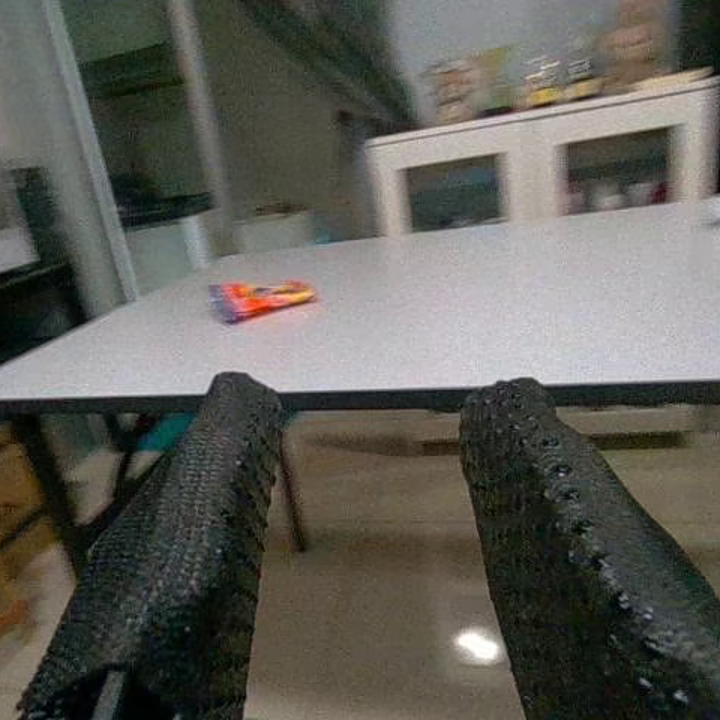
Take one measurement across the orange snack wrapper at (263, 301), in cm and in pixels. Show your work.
Actual size ≈ 13.1 cm
Opposite edges: (210, 303), (312, 301)
Size in the image = √((312 - 210)² + (303 - 301)²) = 102 px
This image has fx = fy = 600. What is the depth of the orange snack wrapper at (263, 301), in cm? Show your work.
Depth = focal length × actual size / size in the image = 600 × 13.1 / 102 = 77.1 cm
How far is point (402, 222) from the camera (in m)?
1.42
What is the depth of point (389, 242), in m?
1.03
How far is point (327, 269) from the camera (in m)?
0.93
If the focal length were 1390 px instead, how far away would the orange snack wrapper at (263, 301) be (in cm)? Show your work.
Depth = focal length × actual size / size in the image = 1390 × 13.1 / 102 = 178.5 cm
